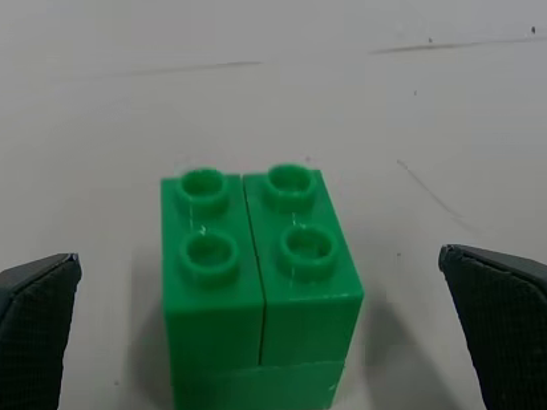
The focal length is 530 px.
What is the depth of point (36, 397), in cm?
7.6
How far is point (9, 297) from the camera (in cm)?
7.3
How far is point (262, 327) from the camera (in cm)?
8.8
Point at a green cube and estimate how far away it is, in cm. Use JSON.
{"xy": [310, 277], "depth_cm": 8.6}
